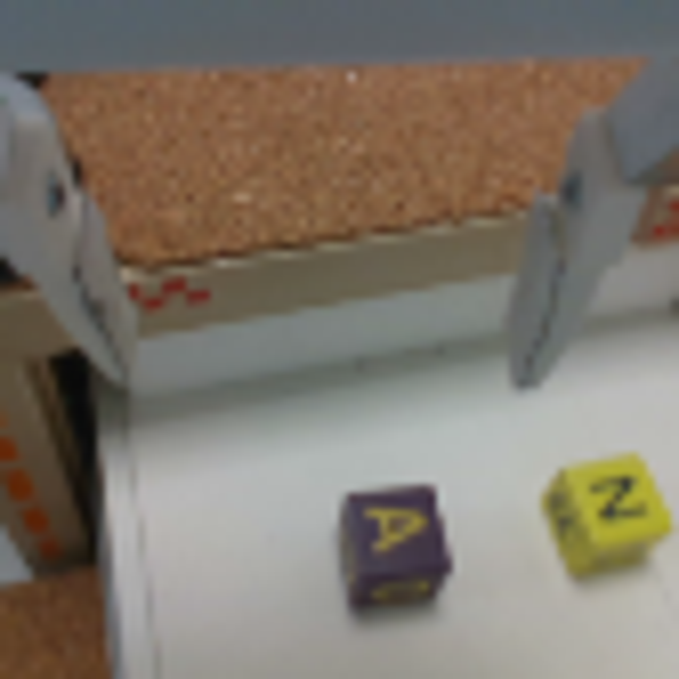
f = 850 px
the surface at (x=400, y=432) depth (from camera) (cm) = 39
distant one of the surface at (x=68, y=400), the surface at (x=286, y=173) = surface at (x=68, y=400)
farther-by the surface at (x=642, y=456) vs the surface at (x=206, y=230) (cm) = 6
